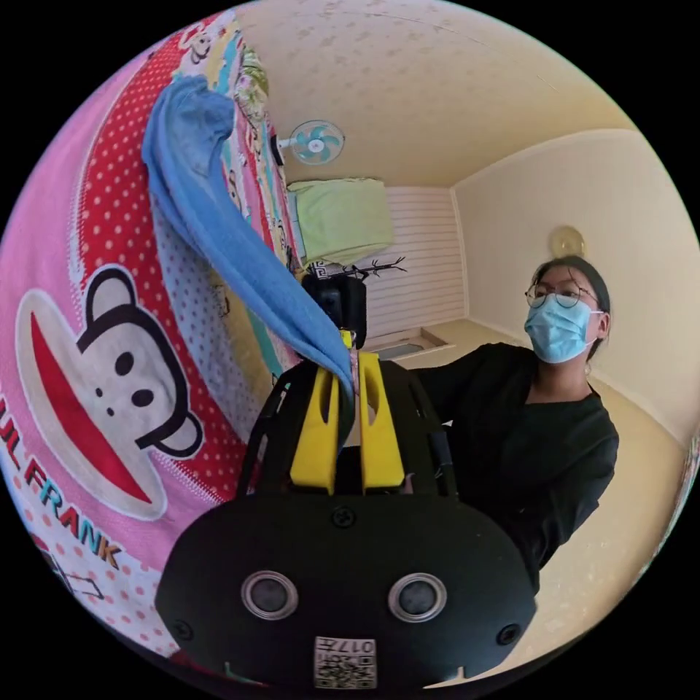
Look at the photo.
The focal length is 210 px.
Give the depth of pixel (429, 324) relative to the camera. Answer: It's about 3.18 meters away.
How much distance separates the camera from pixel (452, 294)? Answer: Close to 3.02 meters.
How far into the scene is pixel (305, 179), counting from the camera? Answer: Roughly 1.72 meters.
What distance separates pixel (431, 281) from the camera? Answer: 2.89 meters from the camera.
closer one? pixel (418, 291) / pixel (488, 224) Answer: It looks like pixel (488, 224) is nearer.
Report the depth value at pixel (464, 221). Answer: About 2.45 meters.
Straight-line distance, pixel (464, 221) to pixel (418, 291)? Answer: Around 1.37 meters.
